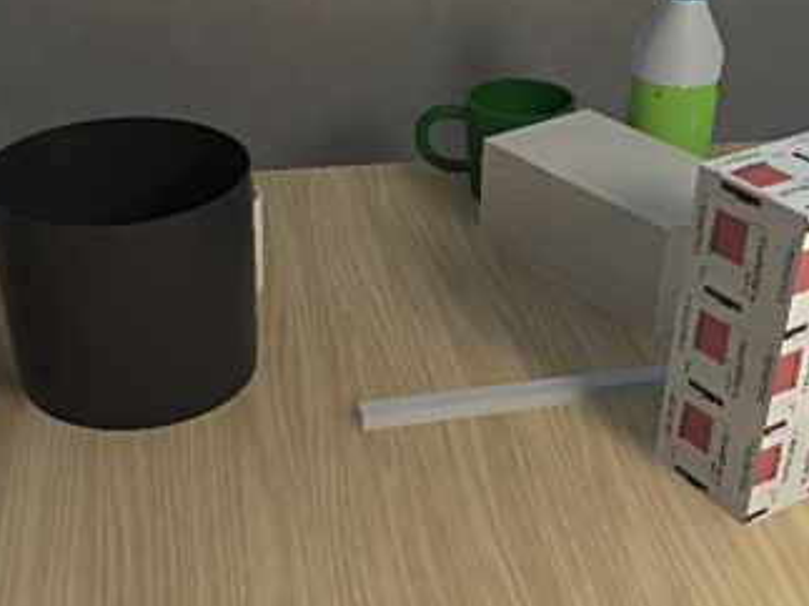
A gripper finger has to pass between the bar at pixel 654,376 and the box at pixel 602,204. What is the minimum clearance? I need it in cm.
3.9cm.
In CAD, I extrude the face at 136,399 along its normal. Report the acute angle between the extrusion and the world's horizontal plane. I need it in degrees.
3 deg.
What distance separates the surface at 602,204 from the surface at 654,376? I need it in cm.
11.5cm.
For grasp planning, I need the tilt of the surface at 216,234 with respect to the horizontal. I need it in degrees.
90 deg.
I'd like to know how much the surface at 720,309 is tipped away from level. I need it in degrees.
90 deg.
